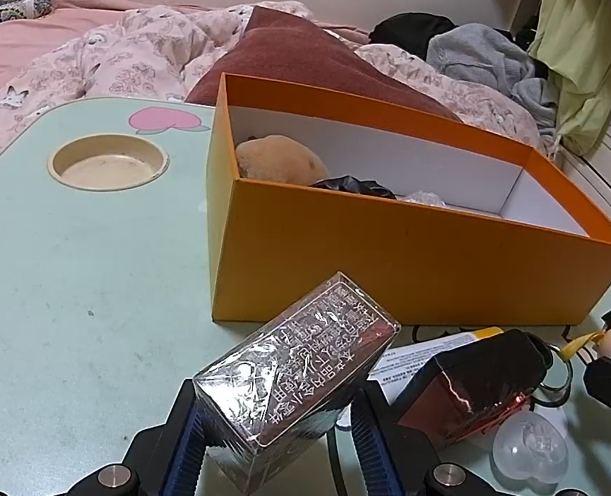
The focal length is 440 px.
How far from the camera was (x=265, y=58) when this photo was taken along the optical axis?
16.20 inches

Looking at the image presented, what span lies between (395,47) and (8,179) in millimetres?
1136

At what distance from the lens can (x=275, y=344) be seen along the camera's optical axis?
8.7 centimetres

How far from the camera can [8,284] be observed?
15.8 cm

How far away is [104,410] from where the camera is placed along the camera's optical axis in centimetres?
13.0

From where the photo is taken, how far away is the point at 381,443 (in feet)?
0.269

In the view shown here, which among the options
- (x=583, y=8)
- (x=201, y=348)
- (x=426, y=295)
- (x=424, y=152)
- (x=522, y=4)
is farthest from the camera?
(x=522, y=4)

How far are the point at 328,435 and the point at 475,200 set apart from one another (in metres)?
0.235

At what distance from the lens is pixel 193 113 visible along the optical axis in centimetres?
34.3

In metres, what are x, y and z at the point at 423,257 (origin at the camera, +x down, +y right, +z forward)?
(0.003, 0.049, 0.175)

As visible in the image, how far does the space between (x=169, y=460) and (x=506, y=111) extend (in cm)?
116.5

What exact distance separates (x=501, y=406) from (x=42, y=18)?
1.432 metres

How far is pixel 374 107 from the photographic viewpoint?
264 mm

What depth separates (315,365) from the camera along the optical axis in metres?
0.085

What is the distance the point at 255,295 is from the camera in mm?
171

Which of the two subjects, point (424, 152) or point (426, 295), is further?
point (424, 152)

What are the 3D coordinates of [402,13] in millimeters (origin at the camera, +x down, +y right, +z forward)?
(-775, 327, 1256)

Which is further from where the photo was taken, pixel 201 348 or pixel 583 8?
pixel 583 8

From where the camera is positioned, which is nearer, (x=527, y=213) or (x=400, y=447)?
(x=400, y=447)

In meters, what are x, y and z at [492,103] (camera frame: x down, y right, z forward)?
(-0.357, 0.456, 0.949)

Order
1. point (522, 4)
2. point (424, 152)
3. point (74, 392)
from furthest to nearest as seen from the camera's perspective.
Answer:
point (522, 4)
point (424, 152)
point (74, 392)

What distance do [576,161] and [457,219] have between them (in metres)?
1.044

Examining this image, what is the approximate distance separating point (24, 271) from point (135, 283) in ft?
0.177
